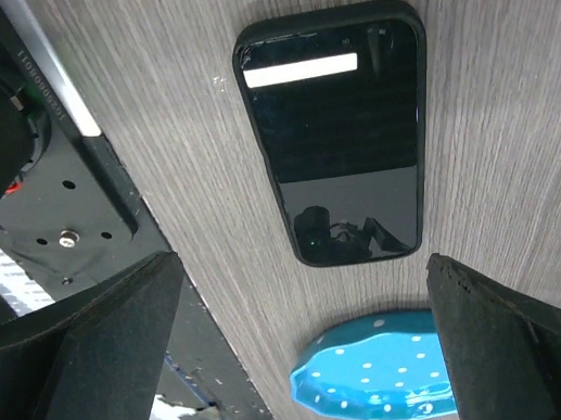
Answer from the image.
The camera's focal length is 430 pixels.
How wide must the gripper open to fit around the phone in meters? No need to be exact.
0.07 m
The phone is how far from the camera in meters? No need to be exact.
0.17 m
